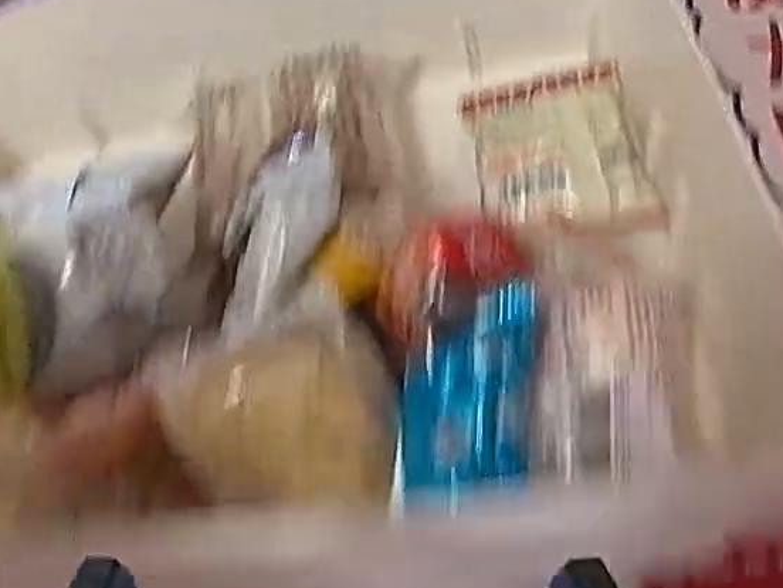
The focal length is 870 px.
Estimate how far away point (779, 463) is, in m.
0.17
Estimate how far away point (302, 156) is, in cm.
27.1
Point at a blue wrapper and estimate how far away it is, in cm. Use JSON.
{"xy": [467, 392], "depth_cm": 23.0}
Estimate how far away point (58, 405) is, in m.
0.29
